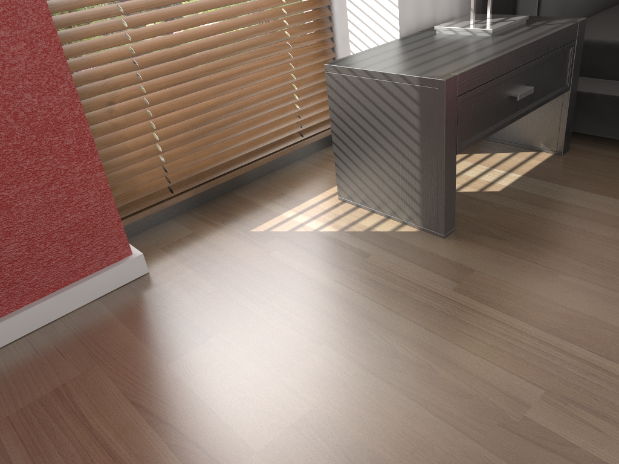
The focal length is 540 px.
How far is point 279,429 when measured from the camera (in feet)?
3.13

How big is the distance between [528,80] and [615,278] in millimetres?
598

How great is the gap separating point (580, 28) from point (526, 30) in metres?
0.18

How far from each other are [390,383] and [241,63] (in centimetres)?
110

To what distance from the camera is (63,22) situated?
4.29 feet

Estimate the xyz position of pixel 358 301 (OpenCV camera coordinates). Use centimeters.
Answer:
(11, 16, 124)

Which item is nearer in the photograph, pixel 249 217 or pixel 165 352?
pixel 165 352

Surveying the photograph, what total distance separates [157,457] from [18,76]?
82cm

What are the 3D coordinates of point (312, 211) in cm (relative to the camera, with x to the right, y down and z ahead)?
(1, -6, 165)

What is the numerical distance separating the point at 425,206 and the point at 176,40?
33.0 inches

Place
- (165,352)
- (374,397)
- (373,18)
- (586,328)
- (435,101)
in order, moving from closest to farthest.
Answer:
(374,397) → (586,328) → (165,352) → (435,101) → (373,18)

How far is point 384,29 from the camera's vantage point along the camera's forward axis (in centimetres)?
176

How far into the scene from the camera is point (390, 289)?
127cm

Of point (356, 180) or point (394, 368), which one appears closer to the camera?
point (394, 368)

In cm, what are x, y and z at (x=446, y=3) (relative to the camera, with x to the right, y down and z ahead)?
(47, -78, 183)

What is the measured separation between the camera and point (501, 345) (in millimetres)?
1063

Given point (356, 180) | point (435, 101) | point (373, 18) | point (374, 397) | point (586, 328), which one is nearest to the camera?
point (374, 397)

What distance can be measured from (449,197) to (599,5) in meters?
1.43

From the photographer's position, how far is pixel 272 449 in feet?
3.01

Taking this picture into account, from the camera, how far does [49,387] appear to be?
3.67 feet

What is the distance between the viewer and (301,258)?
56.2 inches

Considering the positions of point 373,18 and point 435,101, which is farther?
point 373,18

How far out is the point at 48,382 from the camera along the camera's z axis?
44.6 inches
